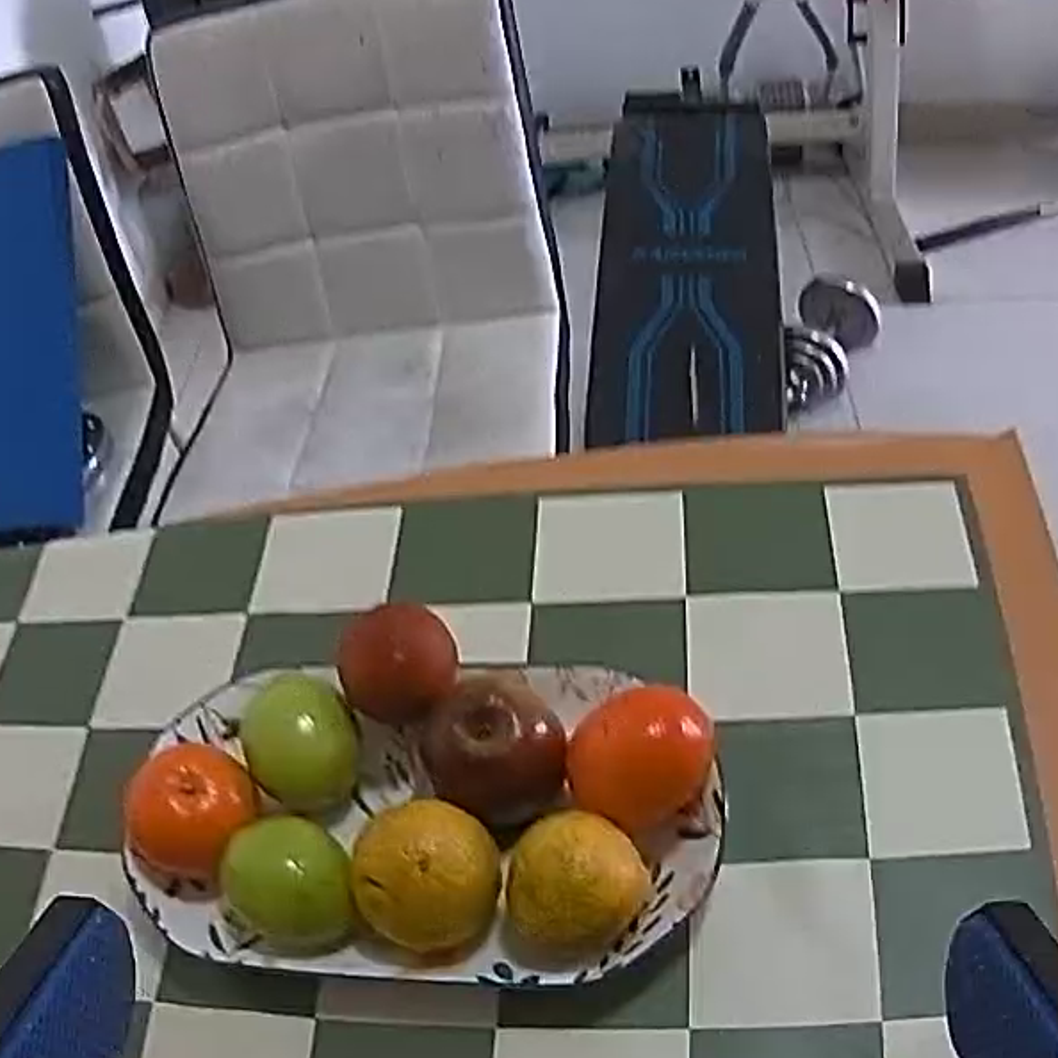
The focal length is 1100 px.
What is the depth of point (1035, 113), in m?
2.06
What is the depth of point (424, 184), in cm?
108.9
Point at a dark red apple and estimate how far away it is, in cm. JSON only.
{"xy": [399, 656], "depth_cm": 46.0}
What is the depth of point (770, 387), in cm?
150.4
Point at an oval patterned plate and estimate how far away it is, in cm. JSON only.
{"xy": [191, 921], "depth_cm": 45.2}
